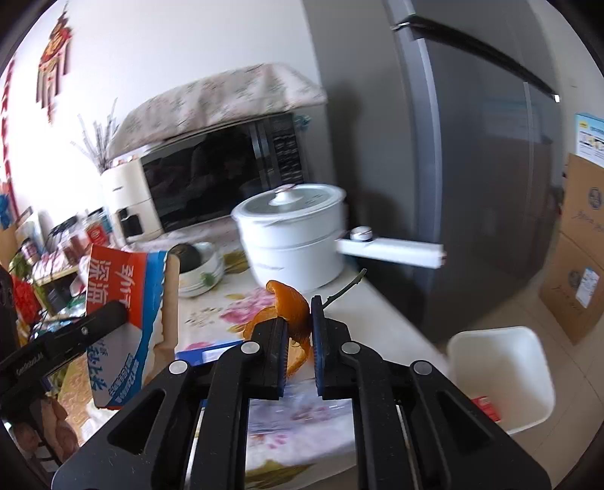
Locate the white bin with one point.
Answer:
(502, 377)

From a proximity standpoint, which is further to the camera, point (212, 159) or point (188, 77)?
point (188, 77)

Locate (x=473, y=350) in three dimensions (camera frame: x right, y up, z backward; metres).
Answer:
(0.351, -0.215, -0.346)

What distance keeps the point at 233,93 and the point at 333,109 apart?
393 millimetres

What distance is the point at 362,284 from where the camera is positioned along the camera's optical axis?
0.480m

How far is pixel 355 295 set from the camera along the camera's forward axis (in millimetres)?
455

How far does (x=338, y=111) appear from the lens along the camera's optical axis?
2.249ft

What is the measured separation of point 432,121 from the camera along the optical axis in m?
0.306

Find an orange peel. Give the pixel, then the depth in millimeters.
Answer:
[290,307], 107 millimeters

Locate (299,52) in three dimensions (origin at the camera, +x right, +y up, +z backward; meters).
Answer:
(-0.011, 0.785, -0.696)

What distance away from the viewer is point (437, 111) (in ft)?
0.946

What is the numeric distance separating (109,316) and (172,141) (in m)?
0.560

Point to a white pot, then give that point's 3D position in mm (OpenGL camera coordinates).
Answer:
(295,241), at (-13, 9, -422)

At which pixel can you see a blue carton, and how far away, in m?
(211,352), 0.295 m

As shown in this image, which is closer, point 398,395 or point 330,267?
point 398,395

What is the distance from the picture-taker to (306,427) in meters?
0.230

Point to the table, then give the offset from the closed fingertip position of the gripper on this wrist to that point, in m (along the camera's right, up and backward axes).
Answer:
(381,313), offset (0.145, -0.086, -0.267)

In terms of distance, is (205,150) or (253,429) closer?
(253,429)

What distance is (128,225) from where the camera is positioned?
2.097ft

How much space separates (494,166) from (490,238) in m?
0.183

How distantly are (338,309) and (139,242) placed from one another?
0.687 meters

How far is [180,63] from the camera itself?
0.630 meters
